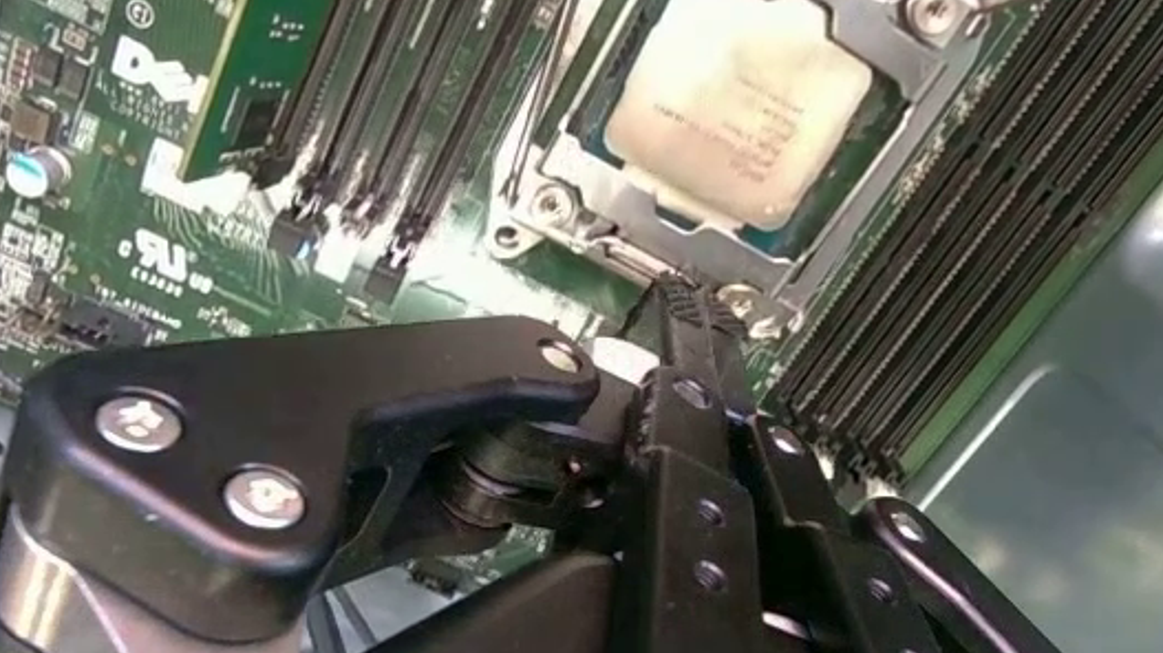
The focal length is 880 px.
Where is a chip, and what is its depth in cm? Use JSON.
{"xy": [740, 102], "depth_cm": 17.2}
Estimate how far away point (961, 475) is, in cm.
21.2
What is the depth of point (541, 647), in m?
0.074
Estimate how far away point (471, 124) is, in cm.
17.8
